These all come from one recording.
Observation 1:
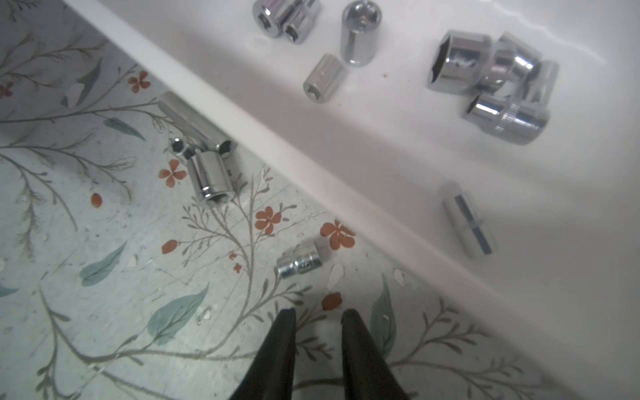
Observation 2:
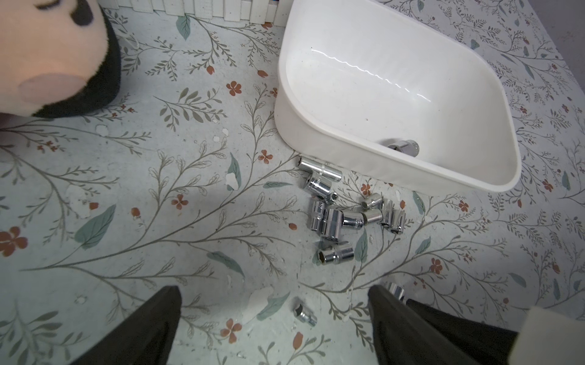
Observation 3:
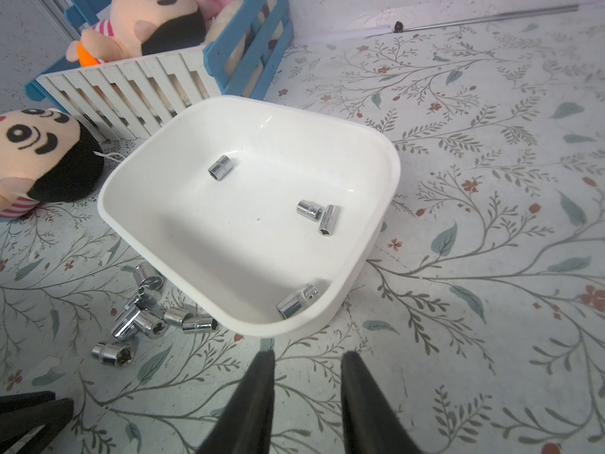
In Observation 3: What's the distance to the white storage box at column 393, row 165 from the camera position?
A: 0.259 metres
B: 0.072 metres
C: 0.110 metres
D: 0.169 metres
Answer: D
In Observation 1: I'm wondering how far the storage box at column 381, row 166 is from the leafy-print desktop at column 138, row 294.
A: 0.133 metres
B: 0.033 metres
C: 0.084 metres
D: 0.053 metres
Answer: A
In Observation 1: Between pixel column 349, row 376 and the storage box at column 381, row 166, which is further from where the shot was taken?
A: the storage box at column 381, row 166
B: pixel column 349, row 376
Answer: A
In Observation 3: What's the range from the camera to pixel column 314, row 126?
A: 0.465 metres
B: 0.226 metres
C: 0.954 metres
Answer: B
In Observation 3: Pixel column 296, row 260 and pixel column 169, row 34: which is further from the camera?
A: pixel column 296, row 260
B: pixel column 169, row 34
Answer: B
